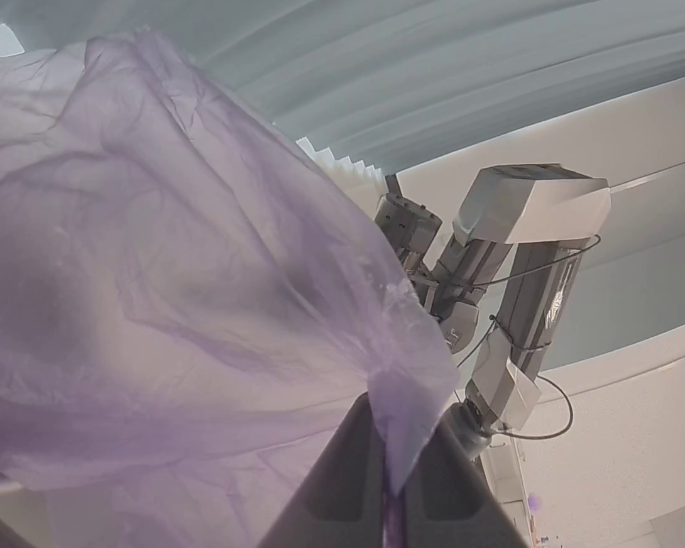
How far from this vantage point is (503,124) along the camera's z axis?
159.0 cm

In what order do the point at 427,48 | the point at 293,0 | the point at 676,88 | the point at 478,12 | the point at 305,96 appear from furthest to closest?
1. the point at 676,88
2. the point at 305,96
3. the point at 427,48
4. the point at 478,12
5. the point at 293,0

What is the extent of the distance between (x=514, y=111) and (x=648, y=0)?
3.182 ft

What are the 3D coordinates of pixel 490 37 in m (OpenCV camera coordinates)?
(0.360, -0.587, 0.630)

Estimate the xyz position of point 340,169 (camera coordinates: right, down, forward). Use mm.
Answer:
(-14, -505, 1549)

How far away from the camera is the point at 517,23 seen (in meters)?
0.566

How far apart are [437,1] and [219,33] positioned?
0.410m

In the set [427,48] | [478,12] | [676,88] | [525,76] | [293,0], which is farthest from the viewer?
[676,88]

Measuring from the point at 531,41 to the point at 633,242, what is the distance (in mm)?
1937

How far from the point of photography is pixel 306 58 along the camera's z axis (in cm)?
60.2

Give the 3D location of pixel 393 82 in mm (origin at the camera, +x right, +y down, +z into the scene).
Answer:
(137, -553, 837)

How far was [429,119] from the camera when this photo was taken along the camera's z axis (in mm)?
1239

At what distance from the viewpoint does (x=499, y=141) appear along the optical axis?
74.74 inches

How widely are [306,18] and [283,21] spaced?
45 mm

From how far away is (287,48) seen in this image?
1.872 ft

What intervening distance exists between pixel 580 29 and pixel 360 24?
0.713 metres

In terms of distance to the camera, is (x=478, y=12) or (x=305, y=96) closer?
(x=478, y=12)

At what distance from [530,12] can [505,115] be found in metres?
1.045

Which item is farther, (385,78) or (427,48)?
(385,78)

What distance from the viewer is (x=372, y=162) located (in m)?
1.807

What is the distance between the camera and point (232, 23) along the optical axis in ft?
1.458

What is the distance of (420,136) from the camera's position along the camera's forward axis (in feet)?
4.842
